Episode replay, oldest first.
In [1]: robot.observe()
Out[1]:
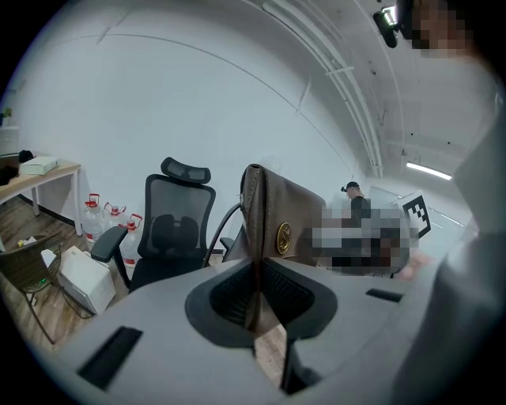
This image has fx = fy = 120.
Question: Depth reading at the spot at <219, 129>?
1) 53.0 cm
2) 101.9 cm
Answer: 2

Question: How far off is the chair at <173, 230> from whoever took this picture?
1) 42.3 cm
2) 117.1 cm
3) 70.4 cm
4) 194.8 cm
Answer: 3

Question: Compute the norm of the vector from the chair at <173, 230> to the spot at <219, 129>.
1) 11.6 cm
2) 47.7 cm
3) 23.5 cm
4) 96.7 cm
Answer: 4

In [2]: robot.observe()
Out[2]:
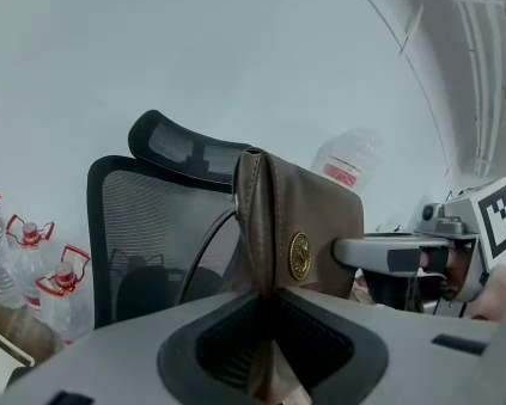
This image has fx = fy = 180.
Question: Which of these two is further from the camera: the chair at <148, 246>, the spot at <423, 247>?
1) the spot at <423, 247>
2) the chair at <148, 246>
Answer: 2

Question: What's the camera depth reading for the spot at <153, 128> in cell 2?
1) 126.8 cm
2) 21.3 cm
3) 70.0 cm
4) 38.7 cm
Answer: 4

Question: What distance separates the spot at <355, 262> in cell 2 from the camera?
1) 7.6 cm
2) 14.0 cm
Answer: 2

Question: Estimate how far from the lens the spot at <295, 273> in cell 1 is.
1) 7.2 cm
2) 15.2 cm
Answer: 1

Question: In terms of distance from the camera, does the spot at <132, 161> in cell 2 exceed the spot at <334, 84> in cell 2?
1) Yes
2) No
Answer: 2

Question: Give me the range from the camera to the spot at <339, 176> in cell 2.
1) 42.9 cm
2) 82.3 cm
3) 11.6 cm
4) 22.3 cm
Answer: 2

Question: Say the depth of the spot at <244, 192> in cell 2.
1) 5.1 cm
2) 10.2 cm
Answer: 2

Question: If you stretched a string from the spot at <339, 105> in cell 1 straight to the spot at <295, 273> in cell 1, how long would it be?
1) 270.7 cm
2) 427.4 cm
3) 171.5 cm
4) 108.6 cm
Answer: 1

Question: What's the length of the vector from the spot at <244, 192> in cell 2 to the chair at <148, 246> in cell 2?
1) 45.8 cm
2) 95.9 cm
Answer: 1

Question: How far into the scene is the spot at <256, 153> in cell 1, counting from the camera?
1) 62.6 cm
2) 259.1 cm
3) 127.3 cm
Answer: 3

